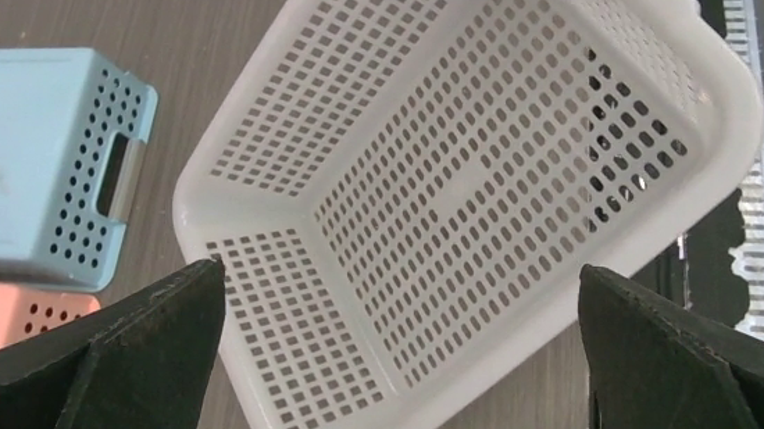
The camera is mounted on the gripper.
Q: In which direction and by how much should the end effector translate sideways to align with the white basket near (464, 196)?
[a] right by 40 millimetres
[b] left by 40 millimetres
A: [a]
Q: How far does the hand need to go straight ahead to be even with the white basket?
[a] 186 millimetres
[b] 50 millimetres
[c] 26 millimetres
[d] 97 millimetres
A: [a]
